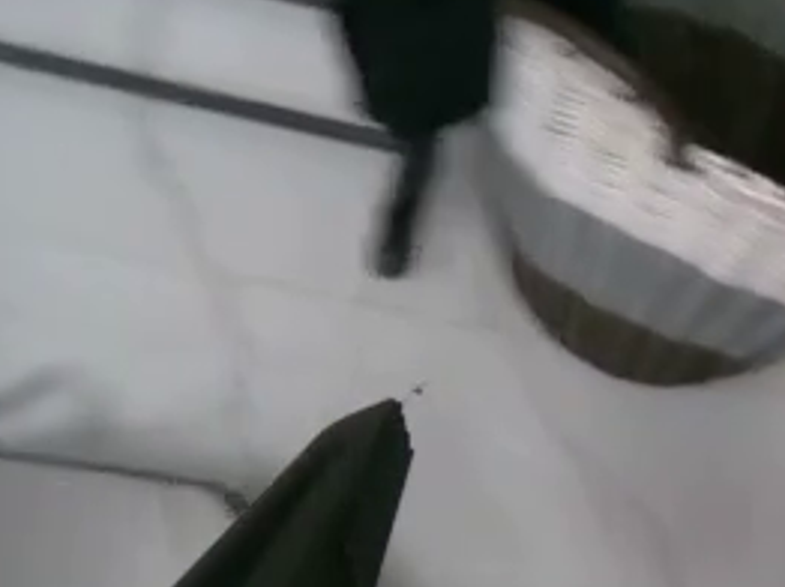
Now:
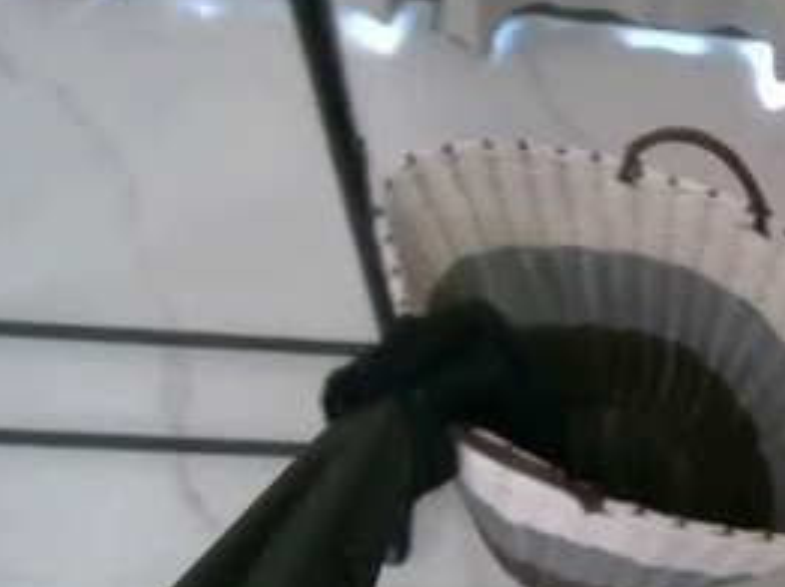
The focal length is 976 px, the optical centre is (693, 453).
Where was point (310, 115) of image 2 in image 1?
out of view
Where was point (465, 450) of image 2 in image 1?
[512, 46]
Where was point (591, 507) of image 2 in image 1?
[675, 154]
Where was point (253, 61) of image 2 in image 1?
out of view
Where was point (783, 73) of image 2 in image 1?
out of view
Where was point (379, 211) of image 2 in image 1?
out of view
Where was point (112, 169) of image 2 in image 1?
out of view
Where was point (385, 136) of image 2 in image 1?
out of view
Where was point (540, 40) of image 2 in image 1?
out of view
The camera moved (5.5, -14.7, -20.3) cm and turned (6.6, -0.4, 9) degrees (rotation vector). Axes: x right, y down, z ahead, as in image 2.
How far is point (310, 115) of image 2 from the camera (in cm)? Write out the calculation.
Match in image 1: out of view, so can't triangulate
Depth ≈ 138.1 cm
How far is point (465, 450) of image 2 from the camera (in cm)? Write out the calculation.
Match in image 1: (512, 46)
Lens distortion: small
With the camera's turn undone = (512, 46) rotated by (-6.6, 0.4, -9) degrees = (475, 203)
Shift in y = 203 - 450 = -247 px
Pixels from centre = 203 - 453 = -250 px
Depth = (focal length * move down - pixels from centre * move ahead) / shift = (976 * (-14.7) - (-250) * (-20.3)) / (-247) = (-14347.2 - 5075) / (-247) = -19422.2 / (-247) = 78.6 cm
